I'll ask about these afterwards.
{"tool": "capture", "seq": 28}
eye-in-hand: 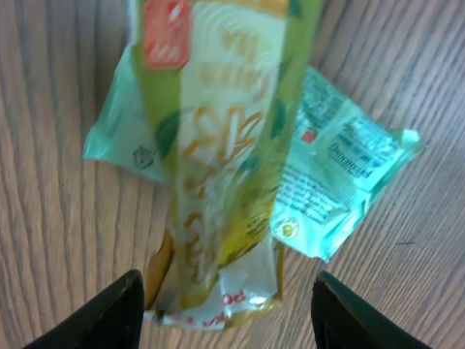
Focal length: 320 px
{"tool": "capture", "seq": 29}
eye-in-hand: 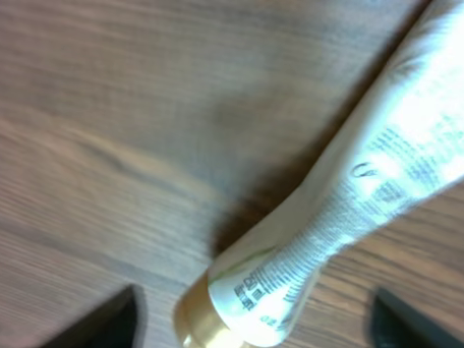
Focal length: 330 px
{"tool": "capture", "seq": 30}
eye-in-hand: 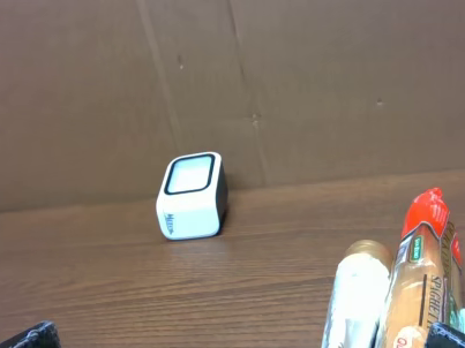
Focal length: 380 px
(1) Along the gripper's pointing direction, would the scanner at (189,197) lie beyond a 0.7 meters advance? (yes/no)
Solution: No
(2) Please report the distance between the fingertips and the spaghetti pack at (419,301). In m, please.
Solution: 0.199 meters
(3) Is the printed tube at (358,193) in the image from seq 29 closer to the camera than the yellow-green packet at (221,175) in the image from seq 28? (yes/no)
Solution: No
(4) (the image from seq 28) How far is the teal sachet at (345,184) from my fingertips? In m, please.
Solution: 0.063 meters
